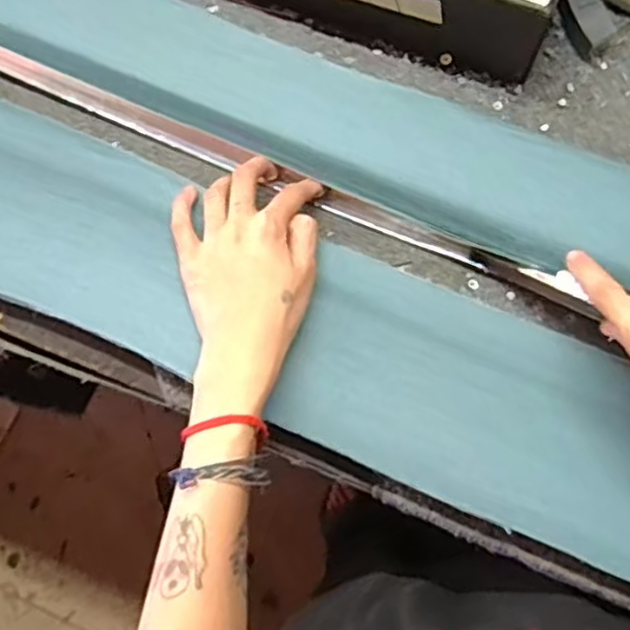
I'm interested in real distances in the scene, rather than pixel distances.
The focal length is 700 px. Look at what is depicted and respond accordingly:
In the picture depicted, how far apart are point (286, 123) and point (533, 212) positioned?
0.178 meters

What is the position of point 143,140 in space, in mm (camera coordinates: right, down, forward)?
(-120, -125, 493)

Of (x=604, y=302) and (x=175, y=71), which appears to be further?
(x=175, y=71)

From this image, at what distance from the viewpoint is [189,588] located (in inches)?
14.04

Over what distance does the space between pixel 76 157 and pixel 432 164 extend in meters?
0.238

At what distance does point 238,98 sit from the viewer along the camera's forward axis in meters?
0.479

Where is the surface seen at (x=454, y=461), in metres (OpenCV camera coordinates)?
(0.082, 0.085, 0.418)

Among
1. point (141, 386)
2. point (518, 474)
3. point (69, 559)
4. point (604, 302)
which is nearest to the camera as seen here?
point (604, 302)

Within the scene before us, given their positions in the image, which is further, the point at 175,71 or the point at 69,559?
the point at 69,559

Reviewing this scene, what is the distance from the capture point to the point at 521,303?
452mm

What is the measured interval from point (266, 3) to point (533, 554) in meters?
0.422

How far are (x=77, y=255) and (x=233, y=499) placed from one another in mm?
192

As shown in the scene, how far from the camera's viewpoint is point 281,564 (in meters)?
1.346

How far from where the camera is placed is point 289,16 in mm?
508

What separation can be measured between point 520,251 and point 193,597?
274 mm

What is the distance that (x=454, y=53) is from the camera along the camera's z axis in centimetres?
48.7

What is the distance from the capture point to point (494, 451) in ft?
1.369

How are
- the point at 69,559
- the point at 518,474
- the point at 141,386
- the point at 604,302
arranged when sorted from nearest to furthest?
the point at 604,302
the point at 518,474
the point at 141,386
the point at 69,559

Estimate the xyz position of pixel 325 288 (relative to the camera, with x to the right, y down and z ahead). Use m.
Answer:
(0.007, -0.018, 0.439)

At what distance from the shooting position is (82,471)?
4.937ft

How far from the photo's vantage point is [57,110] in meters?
0.503

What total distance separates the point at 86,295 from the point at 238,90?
17.2 centimetres

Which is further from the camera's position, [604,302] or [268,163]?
[268,163]
